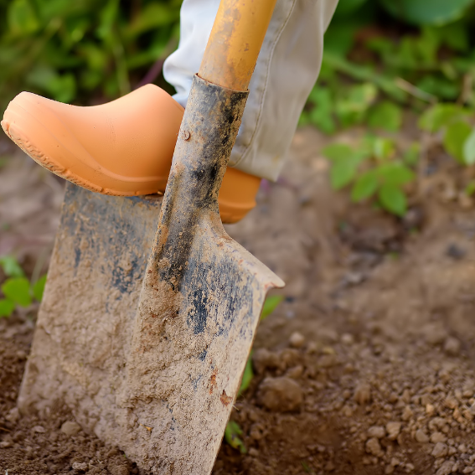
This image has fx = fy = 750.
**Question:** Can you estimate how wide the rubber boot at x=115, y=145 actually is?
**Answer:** The rubber boot at x=115, y=145 is roughly 9.8 centimeters across.

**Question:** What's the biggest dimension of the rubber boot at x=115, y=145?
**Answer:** Measured end to end, the rubber boot at x=115, y=145 is approximately 24.5 centimeters.

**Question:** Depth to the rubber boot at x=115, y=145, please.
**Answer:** The z-distance from the camera to the rubber boot at x=115, y=145 is 69.3 centimeters.

